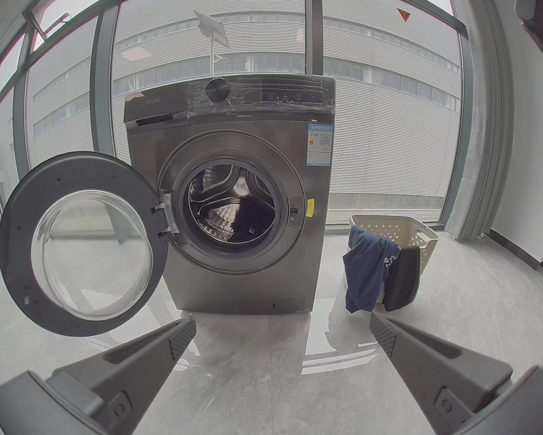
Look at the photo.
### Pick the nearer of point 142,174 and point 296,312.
point 142,174

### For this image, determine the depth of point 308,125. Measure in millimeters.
about 435 mm

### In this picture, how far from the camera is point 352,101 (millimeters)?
about 1076 mm

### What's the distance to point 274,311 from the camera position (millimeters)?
about 695 mm

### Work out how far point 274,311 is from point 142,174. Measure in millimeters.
about 680 mm

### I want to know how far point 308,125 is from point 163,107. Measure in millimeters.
about 376 mm

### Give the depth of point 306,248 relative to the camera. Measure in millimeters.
about 575 mm

